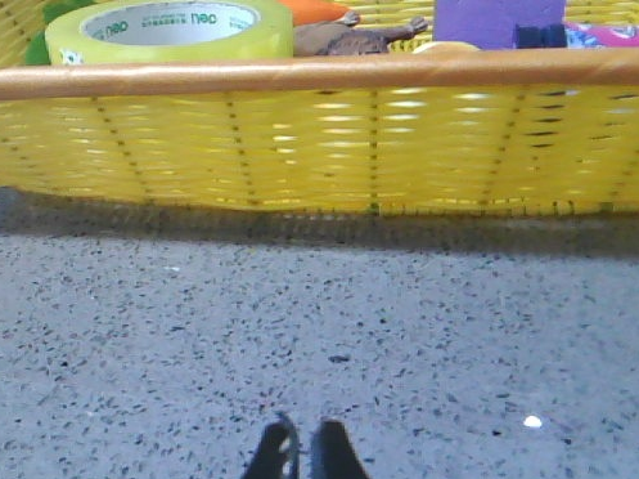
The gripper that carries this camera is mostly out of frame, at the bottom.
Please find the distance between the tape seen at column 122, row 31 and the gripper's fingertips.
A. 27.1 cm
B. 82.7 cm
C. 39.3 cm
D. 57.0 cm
A.

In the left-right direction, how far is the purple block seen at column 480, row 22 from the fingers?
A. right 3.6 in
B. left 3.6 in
A.

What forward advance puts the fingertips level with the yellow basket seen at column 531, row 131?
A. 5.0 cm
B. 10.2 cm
B.

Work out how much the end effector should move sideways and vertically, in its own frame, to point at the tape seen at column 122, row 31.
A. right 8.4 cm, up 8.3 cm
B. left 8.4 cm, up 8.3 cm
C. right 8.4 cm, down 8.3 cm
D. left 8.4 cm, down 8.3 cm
B.

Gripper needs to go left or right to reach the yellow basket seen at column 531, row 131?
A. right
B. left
A.

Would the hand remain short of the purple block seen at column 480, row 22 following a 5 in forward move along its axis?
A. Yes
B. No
A.

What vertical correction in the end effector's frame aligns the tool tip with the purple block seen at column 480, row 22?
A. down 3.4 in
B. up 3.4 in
B.

